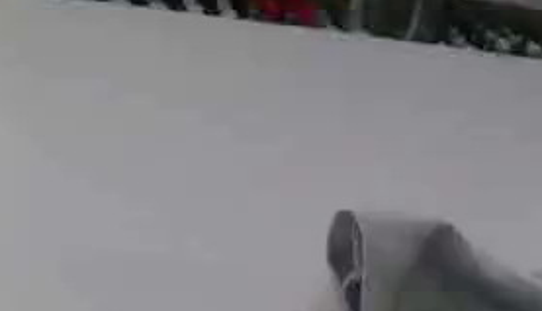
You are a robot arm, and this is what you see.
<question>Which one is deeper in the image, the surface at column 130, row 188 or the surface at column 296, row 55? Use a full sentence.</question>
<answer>Ranking the surface at column 296, row 55 and the surface at column 130, row 188 by depth, the farther comes out as the surface at column 296, row 55.</answer>
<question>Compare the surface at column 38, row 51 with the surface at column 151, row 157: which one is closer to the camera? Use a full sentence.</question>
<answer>For the surface at column 38, row 51 versus the surface at column 151, row 157, closer to the camera is the surface at column 151, row 157.</answer>
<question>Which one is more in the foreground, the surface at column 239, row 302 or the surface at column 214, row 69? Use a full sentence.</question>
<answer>Comparing the surface at column 239, row 302 with the surface at column 214, row 69, the nearer to the camera is the surface at column 239, row 302.</answer>
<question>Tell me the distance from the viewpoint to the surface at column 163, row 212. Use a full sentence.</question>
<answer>From the viewpoint of this photo, the surface at column 163, row 212 is 0.306 m away.</answer>
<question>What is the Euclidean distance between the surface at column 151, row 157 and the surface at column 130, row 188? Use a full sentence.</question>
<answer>A straight line from the surface at column 151, row 157 to the surface at column 130, row 188 would be 0.035 m long.</answer>
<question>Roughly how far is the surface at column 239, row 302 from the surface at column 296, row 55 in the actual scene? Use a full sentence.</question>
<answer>The direct distance between the surface at column 239, row 302 and the surface at column 296, row 55 works out to 0.309 m.</answer>
